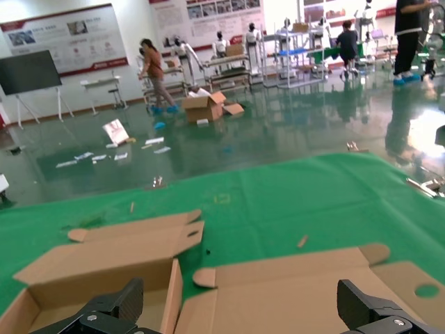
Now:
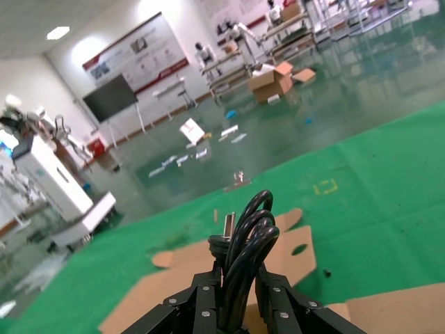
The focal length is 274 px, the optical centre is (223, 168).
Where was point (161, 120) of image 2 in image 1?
[83, 112]
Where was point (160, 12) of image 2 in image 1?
[110, 4]
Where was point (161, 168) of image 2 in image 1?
[73, 161]
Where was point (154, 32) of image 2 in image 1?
[98, 21]
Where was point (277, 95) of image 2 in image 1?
[206, 120]
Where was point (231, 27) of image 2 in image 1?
[178, 44]
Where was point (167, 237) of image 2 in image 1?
[82, 219]
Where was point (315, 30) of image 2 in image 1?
[252, 72]
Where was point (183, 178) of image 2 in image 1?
[93, 177]
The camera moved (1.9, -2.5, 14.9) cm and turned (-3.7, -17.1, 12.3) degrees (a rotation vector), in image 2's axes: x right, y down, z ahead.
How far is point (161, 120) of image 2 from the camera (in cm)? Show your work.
Match in image 1: (83, 112)
Lens distortion: small
With the camera's turn undone = (83, 112) rotated by (3.7, 17.1, -12.3) degrees = (164, 120)
Parallax in x = 164 - 161 = 3 px, too small to triangulate
Depth ≈ 764.8 cm
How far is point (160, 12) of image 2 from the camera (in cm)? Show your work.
Match in image 1: (110, 4)
Lens distortion: small
With the camera's turn undone = (110, 4) rotated by (3.7, 17.1, -12.3) degrees = (163, 14)
Parallax in x = 163 - 160 = 3 px, too small to triangulate
Depth ≈ 663.7 cm
